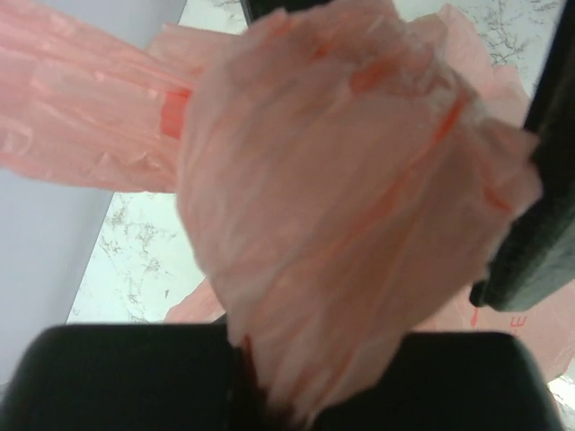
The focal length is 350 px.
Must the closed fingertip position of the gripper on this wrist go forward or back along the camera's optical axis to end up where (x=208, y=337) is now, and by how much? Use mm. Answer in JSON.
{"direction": "back", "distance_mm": 115}

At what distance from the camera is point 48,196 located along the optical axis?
47.0cm

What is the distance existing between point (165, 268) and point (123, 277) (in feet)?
0.299

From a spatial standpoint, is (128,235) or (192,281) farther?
(128,235)

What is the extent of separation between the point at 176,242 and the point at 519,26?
414 mm

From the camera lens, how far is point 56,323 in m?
0.584

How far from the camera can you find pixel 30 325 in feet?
1.808

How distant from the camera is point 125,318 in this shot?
500 millimetres

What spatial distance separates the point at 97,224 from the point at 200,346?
58.5cm

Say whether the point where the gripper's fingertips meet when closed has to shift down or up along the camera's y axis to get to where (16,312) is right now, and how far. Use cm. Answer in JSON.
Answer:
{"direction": "down", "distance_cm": 12.4}

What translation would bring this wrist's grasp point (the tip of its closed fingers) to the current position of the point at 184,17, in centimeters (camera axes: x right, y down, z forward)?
(-13.9, -27.9, 30.6)

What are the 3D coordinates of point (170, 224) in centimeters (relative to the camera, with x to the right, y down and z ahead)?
(-16.0, 0.9, 45.9)

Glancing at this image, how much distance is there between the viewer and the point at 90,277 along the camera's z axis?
54.7 cm

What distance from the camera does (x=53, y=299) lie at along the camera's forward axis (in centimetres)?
55.9

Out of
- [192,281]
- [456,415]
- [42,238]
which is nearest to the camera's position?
[456,415]

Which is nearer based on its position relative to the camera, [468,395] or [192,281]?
[468,395]

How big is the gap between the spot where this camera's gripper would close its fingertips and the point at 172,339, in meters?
0.116

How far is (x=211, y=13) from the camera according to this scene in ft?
1.418

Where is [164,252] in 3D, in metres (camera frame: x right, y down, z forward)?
(-0.168, 0.047, 0.463)

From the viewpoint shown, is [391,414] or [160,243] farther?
[160,243]

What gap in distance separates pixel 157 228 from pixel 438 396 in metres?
0.481

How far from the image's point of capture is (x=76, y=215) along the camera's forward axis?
1.692 feet

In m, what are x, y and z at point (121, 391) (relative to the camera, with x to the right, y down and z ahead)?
(-0.015, 0.015, 0.030)

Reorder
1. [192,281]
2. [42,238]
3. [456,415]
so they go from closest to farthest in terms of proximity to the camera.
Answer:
[456,415] < [192,281] < [42,238]

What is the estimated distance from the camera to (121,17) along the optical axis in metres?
0.427

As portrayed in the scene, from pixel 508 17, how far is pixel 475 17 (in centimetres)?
2.4
